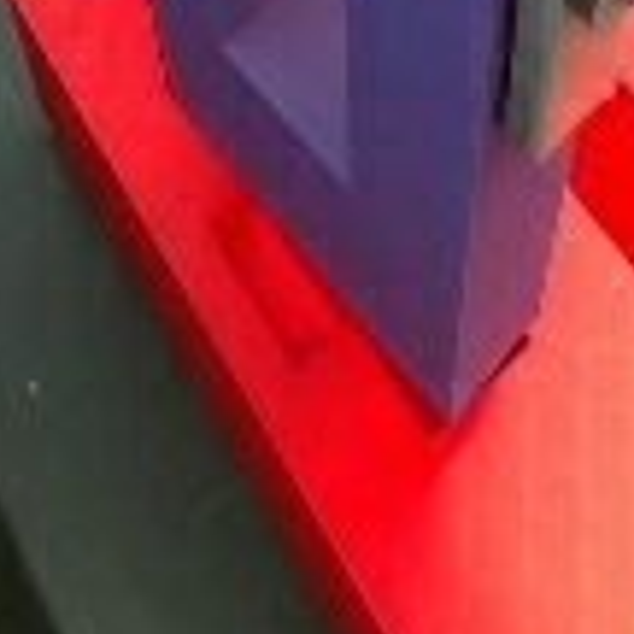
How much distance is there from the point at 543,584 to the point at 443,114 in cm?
10.2

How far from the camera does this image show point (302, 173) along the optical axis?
0.649 feet

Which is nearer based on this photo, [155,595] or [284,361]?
[284,361]

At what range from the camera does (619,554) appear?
0.695ft

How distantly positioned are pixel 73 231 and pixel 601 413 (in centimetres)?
17.5

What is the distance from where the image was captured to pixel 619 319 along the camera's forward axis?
0.768 ft

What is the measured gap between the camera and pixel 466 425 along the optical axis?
22.5 centimetres

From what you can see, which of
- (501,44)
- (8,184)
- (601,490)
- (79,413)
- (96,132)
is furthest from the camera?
(8,184)

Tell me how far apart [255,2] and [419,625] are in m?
0.110

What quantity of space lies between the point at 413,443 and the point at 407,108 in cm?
8.8

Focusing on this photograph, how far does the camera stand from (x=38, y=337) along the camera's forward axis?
294mm

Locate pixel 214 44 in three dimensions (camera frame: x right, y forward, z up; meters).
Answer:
(-0.023, 0.206, 0.046)

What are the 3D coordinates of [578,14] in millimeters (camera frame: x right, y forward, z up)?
(34, 116, 30)

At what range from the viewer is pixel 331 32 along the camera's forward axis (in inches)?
7.97

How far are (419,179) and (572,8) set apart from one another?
4.6 centimetres

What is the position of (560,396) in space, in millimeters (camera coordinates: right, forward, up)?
(61, 227, -15)

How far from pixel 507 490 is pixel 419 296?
0.057 metres

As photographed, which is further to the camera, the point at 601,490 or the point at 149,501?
the point at 149,501

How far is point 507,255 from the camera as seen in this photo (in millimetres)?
173

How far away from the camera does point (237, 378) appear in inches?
9.05

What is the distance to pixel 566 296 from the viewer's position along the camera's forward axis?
0.776ft

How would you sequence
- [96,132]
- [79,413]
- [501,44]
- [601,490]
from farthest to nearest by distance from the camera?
[79,413] > [96,132] > [601,490] > [501,44]

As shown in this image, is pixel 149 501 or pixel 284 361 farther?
pixel 149 501
